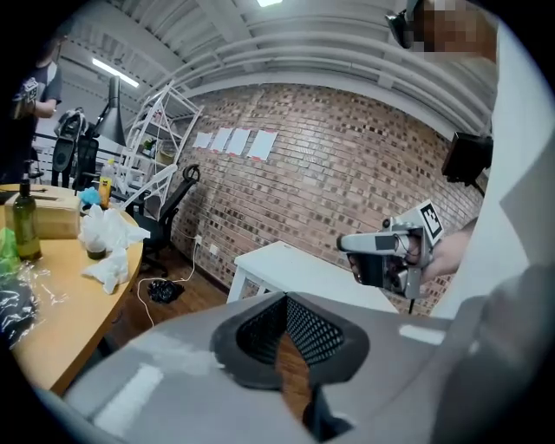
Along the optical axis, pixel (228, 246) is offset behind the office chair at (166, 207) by 32.4 centimeters.
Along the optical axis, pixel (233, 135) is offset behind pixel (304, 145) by 18.6 centimeters.
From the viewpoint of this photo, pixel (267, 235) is 110.6 centimeters away.
